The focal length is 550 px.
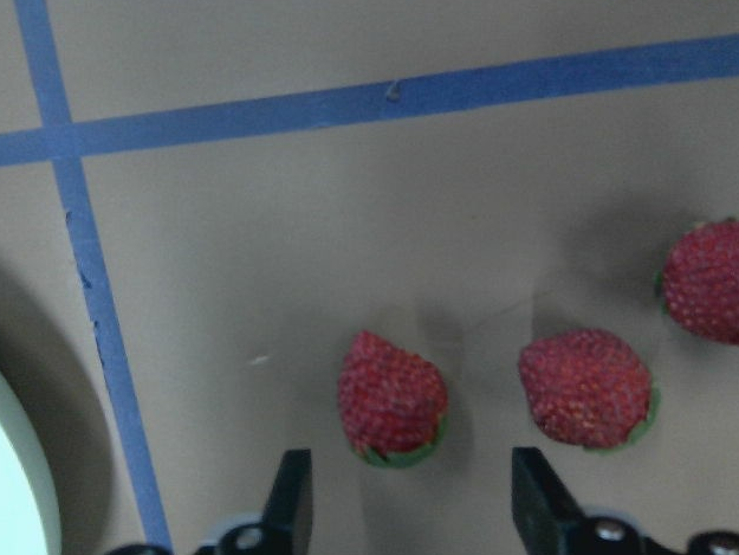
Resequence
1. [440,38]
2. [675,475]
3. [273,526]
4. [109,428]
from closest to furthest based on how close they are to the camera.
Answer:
[273,526] → [440,38] → [675,475] → [109,428]

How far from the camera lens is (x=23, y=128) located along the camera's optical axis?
16.6cm

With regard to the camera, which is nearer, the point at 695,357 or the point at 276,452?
the point at 695,357

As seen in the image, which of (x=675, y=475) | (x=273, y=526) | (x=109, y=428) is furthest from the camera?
(x=109, y=428)

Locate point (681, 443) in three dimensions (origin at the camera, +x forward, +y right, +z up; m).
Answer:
(0.161, 0.092, -0.049)

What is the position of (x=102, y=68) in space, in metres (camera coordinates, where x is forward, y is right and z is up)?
(0.158, -0.077, 0.060)

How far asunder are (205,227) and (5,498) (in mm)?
124

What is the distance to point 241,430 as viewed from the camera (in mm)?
181

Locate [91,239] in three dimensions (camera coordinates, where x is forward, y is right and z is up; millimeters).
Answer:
(171, -87, 12)

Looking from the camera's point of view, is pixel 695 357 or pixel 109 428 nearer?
pixel 695 357

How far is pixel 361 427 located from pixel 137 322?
8.1 cm

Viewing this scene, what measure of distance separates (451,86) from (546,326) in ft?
0.236

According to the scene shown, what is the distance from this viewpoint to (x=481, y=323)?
0.526 feet

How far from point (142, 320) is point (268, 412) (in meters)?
0.050

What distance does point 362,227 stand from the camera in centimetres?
15.8

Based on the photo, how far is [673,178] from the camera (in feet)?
0.471

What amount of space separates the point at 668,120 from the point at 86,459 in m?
0.211

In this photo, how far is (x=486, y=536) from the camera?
0.583ft

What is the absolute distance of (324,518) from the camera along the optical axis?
185mm

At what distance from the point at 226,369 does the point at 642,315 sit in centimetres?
12.6

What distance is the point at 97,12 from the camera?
0.154 m

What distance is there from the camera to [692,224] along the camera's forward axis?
146 millimetres

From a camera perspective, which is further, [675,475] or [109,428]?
[109,428]
